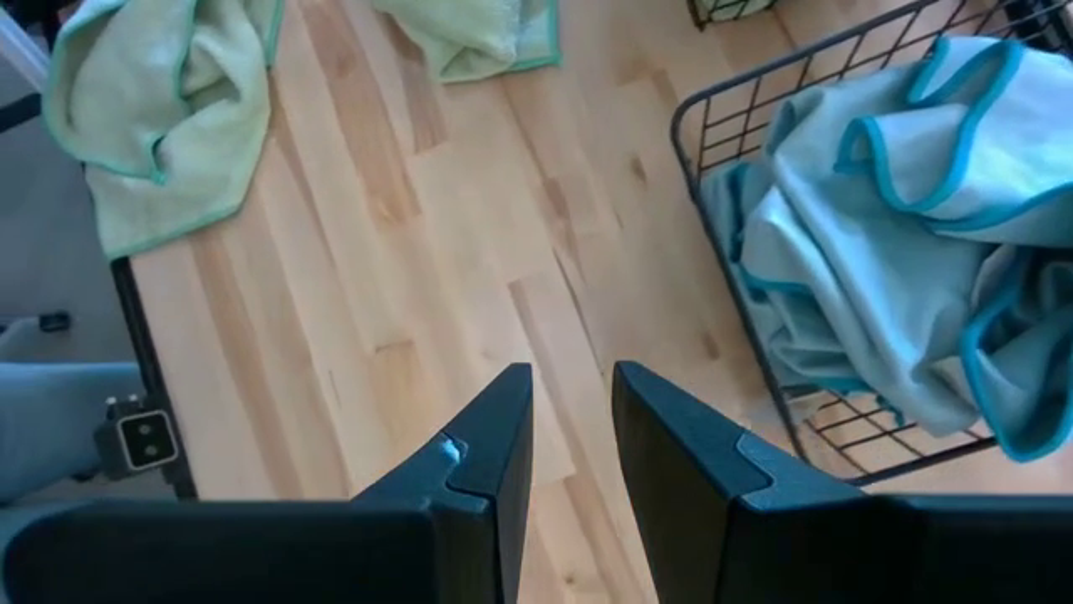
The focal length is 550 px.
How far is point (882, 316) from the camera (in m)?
0.268
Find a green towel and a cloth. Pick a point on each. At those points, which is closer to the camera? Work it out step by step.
Green towel: pixel (482, 39), depth: about 40.2 cm
Cloth: pixel (155, 106), depth: about 46.5 cm
Comparison: 40.2 < 46.5
Closer: green towel
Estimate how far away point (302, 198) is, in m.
0.469
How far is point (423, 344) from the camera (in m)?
0.444
